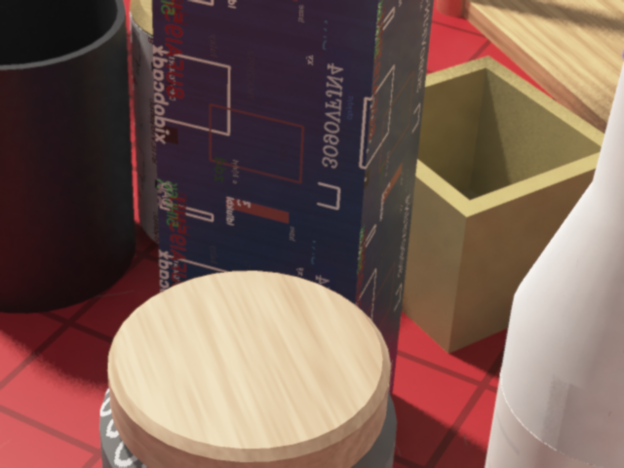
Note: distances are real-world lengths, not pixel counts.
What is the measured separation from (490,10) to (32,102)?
0.342 metres

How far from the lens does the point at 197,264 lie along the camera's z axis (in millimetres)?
443

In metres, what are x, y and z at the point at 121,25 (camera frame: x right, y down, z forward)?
(-0.072, -0.079, 0.521)

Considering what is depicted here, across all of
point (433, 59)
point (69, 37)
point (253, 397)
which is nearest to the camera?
point (253, 397)

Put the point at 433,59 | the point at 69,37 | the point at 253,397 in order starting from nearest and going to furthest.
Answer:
the point at 253,397, the point at 69,37, the point at 433,59

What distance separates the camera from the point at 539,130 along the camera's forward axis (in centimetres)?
58.1

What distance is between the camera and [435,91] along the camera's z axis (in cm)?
58.8

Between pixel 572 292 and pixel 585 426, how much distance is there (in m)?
0.034

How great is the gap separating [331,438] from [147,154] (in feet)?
0.957

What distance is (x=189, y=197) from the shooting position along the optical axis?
1.405 feet

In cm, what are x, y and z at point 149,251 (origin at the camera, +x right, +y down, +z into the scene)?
(-7.0, 0.7, 59.4)

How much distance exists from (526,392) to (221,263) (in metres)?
0.127

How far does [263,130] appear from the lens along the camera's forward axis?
1.324ft

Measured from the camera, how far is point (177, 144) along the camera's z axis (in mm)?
418

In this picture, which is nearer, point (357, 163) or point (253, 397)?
point (253, 397)

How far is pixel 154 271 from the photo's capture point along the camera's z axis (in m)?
0.583

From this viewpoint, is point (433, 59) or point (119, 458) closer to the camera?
point (119, 458)

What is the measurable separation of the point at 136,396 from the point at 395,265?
0.185 m

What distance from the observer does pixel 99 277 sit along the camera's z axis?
56.4 centimetres

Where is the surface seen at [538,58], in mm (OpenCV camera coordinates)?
(120, -93, 724)

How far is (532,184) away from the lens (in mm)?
527

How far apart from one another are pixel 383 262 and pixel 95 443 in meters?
0.131
